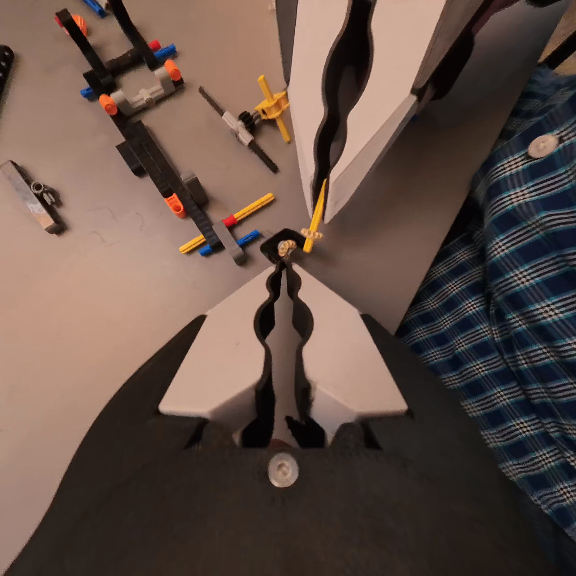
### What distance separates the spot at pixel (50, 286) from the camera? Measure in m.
0.162

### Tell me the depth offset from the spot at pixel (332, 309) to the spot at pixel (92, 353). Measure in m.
0.061

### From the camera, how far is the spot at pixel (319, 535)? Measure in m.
0.041

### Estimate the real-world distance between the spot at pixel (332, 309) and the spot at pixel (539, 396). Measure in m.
0.163

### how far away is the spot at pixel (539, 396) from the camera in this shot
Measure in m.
0.159

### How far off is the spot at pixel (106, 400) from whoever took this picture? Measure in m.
0.156

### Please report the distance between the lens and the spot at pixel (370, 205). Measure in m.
0.183

